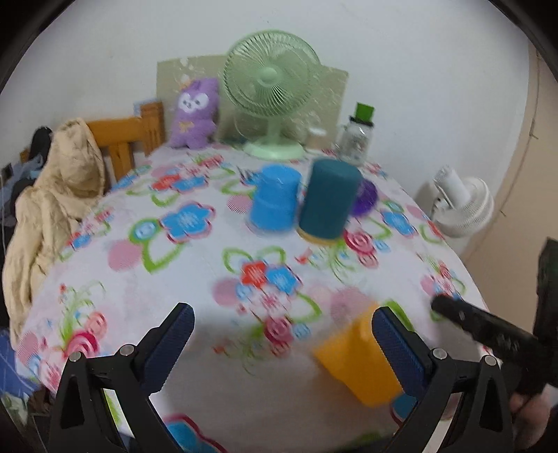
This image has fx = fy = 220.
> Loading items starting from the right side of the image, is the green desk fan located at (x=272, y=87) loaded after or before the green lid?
After
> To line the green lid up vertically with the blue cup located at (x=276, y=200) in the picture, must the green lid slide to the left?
Yes
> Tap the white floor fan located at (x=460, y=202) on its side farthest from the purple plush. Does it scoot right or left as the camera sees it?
Left
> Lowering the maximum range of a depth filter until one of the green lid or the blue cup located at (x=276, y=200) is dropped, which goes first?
The green lid
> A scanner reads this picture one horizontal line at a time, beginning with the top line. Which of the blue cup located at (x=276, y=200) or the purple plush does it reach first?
The purple plush
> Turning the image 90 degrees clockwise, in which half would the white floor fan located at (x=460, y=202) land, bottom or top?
Bottom
